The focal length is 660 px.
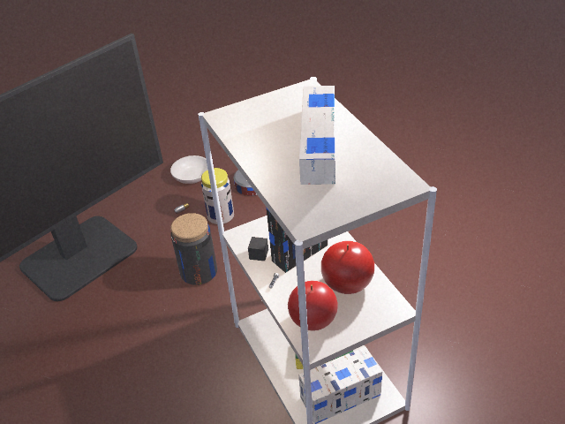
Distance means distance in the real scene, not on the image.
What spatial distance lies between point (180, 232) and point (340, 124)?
0.500m

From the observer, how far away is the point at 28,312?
136.7 cm

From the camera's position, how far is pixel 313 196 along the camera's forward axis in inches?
32.36

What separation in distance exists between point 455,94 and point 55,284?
1180 mm

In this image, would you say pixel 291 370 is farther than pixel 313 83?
Yes

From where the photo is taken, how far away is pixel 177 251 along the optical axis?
4.373 feet

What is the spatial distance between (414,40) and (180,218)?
3.755ft

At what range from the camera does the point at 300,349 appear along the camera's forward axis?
3.104 feet

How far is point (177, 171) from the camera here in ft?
5.472

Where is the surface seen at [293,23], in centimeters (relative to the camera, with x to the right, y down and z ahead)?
(3.8, -64.1, 225.5)

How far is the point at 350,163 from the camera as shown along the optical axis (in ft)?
2.840

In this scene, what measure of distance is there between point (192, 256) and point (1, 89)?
1098mm

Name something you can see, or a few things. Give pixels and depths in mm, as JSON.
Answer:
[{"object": "box", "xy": [342, 384], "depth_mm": 1095}, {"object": "monitor", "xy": [73, 164], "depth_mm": 1348}, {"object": "bowl", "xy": [189, 169], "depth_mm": 1683}, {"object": "jar", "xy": [222, 195], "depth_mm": 1470}]

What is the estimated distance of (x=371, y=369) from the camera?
3.652 feet

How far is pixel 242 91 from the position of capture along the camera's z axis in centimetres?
195.2

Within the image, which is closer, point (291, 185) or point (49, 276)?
point (291, 185)

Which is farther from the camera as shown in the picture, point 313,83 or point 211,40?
point 211,40

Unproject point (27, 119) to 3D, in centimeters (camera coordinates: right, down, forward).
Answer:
(-47.1, -17.1, 122.7)
